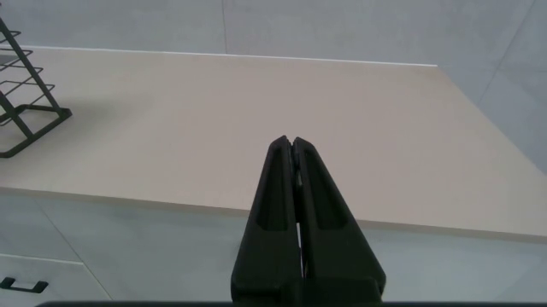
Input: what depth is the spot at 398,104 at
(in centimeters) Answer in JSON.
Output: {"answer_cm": 58.9}
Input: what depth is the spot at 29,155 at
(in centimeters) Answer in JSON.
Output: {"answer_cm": 46.1}
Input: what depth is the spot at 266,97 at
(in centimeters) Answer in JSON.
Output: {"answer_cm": 59.5}
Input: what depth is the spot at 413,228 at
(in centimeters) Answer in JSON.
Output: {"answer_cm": 37.2}
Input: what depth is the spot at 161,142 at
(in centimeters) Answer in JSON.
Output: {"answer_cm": 48.2}
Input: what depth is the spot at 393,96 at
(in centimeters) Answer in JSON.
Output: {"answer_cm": 61.4}
